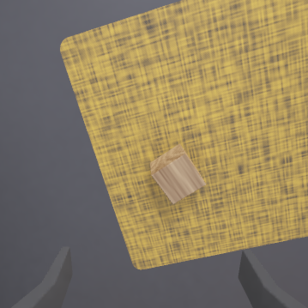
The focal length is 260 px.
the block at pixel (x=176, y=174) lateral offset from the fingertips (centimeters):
right 2.3
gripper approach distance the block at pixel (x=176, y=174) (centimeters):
10.0
